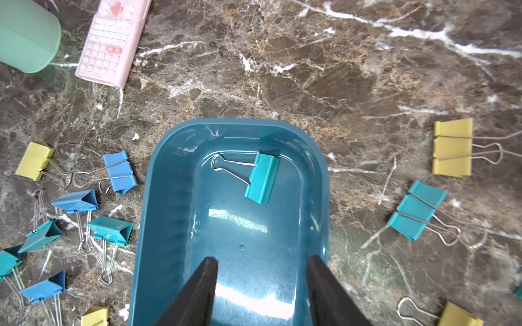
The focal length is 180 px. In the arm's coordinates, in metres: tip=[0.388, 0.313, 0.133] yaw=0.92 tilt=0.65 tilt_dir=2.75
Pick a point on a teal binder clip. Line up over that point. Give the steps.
Teal binder clip: at (260, 182)
Where the gripper would land: (279, 229)
Offset right in the image ≈ -0.019 m
Offset up in the image ≈ 0.048 m
Image right, in the arm's axes = (cos(yaw), sin(yaw)) = (cos(0.92), sin(0.92)) = (0.606, 0.796)
Image up, in the arm's axes = (-sin(yaw), cos(yaw)) = (-0.796, 0.606)
Move = offset right × image right + offset up × image up = -0.019 × (0.606, 0.796) + 0.048 × (-0.796, 0.606) = (-0.050, 0.014) m
Goal = tip + move = (0.388, 0.313) + (-0.050, 0.014) = (0.338, 0.327) m
Length of the move = √((-0.050)² + 0.014²) = 0.052 m
Already lined up (within 0.02 m)? 0.052 ≥ 0.02, so no
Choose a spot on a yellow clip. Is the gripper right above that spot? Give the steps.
Yellow clip: at (98, 315)
Where the gripper would land: (279, 229)
Offset right in the image ≈ -0.228 m
Offset up in the image ≈ -0.106 m
Image right, in the arm's axes = (cos(yaw), sin(yaw)) = (cos(0.92), sin(0.92)) = (0.606, 0.796)
Image up, in the arm's axes = (-sin(yaw), cos(yaw)) = (-0.796, 0.606)
Move = offset right × image right + offset up × image up = -0.228 × (0.606, 0.796) + (-0.106) × (-0.796, 0.606) = (-0.054, -0.246) m
Goal = tip + move = (0.388, 0.313) + (-0.054, -0.246) = (0.334, 0.067) m
Length of the move = √((-0.054)² + (-0.246)²) = 0.252 m
Lined up (within 0.02 m)? 0.252 ≥ 0.02, so no
